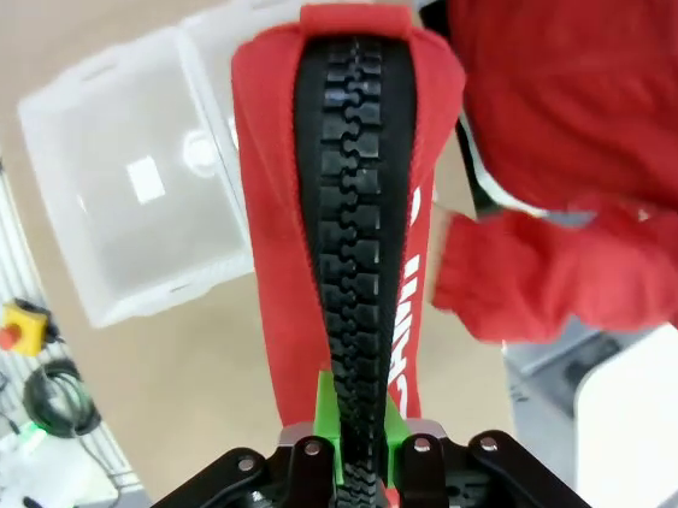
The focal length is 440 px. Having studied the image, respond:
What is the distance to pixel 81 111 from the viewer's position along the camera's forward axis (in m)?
0.471

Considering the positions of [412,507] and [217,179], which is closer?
[412,507]

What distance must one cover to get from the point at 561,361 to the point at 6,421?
183.0cm

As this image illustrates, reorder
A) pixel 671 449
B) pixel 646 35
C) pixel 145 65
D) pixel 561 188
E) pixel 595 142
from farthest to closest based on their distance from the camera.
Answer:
pixel 671 449
pixel 561 188
pixel 145 65
pixel 595 142
pixel 646 35

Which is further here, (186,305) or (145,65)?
(186,305)

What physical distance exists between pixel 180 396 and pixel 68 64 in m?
0.476

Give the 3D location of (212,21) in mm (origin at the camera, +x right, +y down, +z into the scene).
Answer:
(-142, -261, 428)

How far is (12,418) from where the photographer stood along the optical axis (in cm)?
62.8

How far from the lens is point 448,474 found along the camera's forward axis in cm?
9.7

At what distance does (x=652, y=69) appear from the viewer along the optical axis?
1.000 feet

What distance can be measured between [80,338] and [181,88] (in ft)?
1.173

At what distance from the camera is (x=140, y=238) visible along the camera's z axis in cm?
51.2

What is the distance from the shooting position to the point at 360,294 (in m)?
0.093

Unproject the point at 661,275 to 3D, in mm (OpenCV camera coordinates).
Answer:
(286, 15, 312)

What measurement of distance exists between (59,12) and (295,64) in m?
0.585

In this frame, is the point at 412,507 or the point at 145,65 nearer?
the point at 412,507

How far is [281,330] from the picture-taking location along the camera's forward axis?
149 millimetres

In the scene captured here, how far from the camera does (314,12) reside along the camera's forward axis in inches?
3.66

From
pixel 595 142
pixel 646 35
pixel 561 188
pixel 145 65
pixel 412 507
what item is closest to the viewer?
pixel 412 507

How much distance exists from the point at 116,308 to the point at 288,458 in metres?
0.462

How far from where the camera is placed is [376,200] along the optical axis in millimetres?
87

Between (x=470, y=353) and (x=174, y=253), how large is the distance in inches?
17.15

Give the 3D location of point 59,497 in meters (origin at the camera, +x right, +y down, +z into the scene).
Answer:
(-0.472, 0.399, 0.540)
